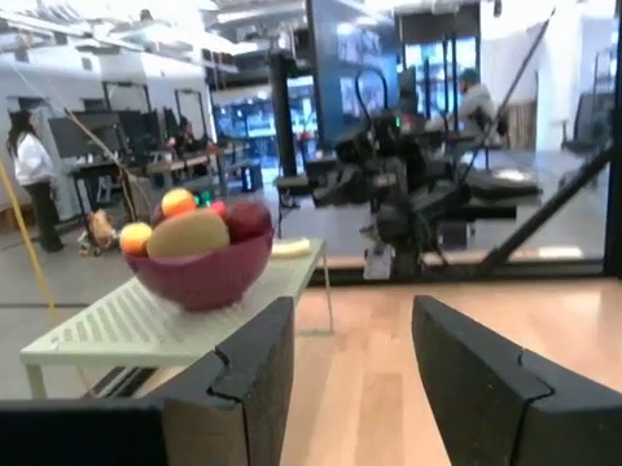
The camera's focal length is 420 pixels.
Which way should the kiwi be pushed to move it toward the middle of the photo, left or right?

right

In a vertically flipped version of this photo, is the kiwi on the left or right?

left

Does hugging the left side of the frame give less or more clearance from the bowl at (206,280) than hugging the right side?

less

